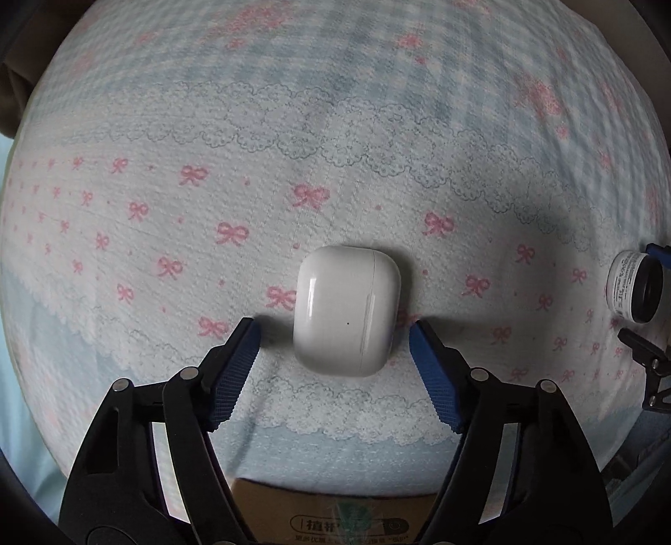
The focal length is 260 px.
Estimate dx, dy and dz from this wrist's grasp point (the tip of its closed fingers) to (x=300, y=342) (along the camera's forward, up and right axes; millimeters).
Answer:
(-27, -1, -15)

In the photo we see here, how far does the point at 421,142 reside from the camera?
0.112 meters

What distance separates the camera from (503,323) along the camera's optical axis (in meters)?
0.119

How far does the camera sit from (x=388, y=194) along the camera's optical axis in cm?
11.3

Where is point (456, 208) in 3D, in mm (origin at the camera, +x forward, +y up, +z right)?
(114, 23, 58)

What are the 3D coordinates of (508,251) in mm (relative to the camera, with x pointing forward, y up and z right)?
(116, 3, 92)

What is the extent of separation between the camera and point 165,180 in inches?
4.30

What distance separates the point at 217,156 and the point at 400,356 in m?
0.134

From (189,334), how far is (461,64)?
8.40 inches

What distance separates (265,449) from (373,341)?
0.104 m

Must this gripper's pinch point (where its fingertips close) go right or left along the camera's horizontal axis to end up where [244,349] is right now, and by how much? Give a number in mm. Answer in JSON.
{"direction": "left", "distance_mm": 37}

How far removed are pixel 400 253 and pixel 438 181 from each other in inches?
1.56

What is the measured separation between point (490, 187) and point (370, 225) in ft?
0.222

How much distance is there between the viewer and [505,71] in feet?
0.347

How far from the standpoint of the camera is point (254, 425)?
0.391ft

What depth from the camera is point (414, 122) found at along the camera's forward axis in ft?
0.364

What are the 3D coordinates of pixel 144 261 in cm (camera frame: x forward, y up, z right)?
(11.1, -0.3, -10.3)

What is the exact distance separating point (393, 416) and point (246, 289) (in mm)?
104

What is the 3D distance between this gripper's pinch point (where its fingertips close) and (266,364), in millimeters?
41

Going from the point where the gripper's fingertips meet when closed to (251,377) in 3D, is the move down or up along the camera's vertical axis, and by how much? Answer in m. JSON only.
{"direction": "down", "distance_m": 0.027}

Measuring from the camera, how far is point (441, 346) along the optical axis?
91 millimetres

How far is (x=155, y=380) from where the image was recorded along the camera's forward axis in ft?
0.377
